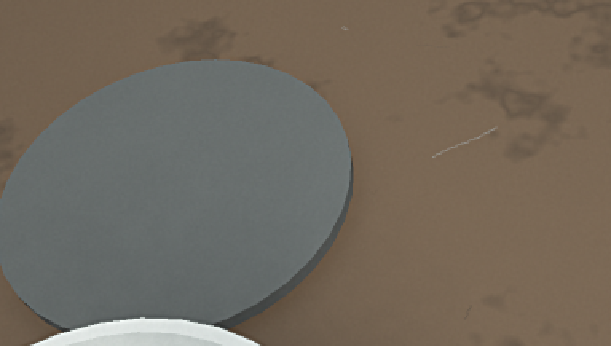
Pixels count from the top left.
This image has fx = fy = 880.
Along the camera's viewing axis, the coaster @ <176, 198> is 22.5 cm out.
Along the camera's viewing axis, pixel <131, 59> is 26.9 cm out.
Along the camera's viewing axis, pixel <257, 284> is 20.3 cm out.
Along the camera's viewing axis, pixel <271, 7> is 27.3 cm out.
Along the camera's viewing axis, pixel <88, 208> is 22.9 cm out.
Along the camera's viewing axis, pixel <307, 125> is 23.2 cm out.
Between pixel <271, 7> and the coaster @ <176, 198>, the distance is 7.7 cm.
